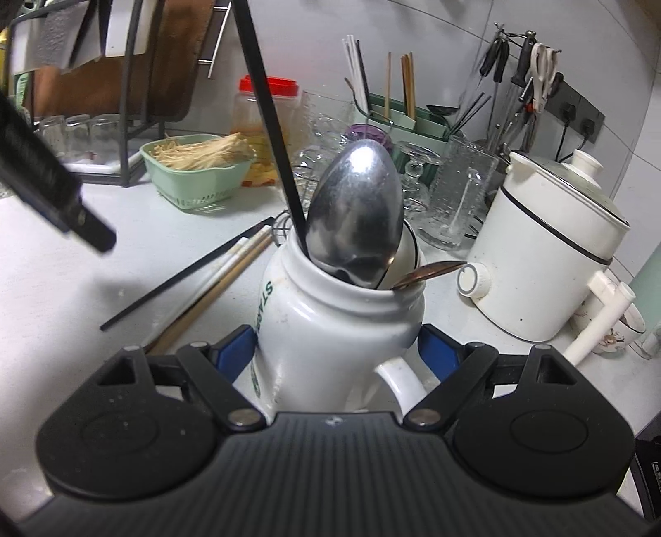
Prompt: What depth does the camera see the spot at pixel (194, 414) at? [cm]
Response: About 5.2 centimeters.

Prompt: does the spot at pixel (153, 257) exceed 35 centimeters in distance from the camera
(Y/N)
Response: N.

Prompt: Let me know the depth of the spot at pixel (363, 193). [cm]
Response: About 9.8 centimeters.

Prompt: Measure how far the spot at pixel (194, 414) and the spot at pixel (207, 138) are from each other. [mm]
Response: About 452 millimeters.

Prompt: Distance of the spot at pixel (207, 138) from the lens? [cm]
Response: About 41.6 centimeters.

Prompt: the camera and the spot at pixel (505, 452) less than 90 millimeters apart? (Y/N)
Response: Y.

